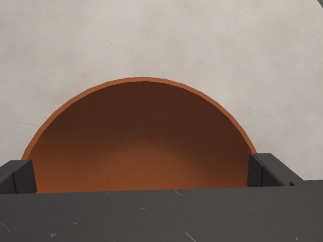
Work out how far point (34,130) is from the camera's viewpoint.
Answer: Approx. 16.4 cm
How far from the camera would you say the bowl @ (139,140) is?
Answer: Approx. 16.6 cm
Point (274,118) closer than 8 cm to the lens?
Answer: No
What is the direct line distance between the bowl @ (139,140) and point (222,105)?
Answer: Approx. 7.0 cm
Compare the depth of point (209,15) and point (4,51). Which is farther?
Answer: Point (209,15)
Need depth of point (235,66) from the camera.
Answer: Approx. 19.9 cm
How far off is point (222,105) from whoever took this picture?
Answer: Approx. 18.7 cm
